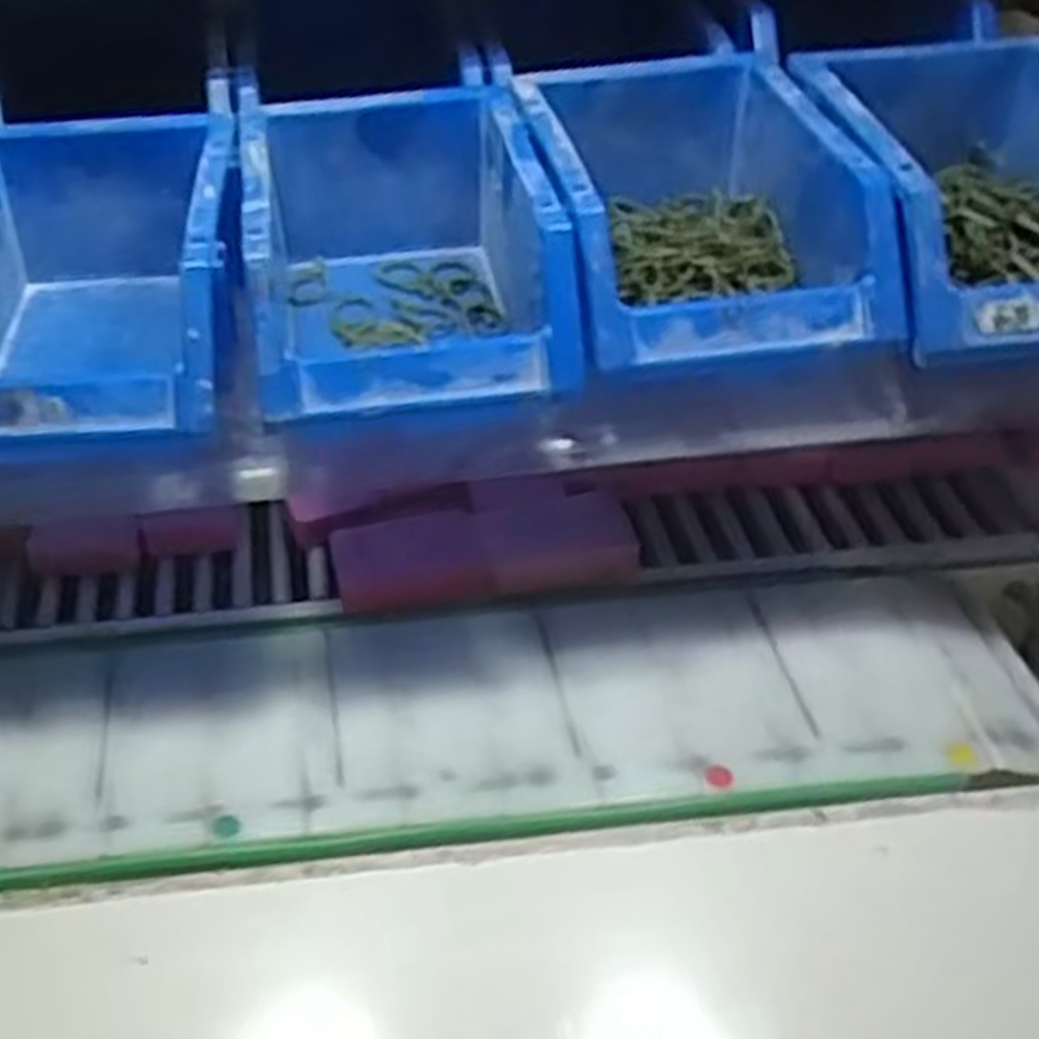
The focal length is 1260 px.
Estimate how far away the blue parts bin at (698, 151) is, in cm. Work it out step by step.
Edges: (572, 224), (889, 189)
Actual span ~ 13.8 cm
Apparent span = sqrt((889 - 572)**2 + (224 - 189)**2) = 319 px
Distance from the camera = focal length * actual span / apparent span = 1260 * 13.8 / 319 = 54.5 cm
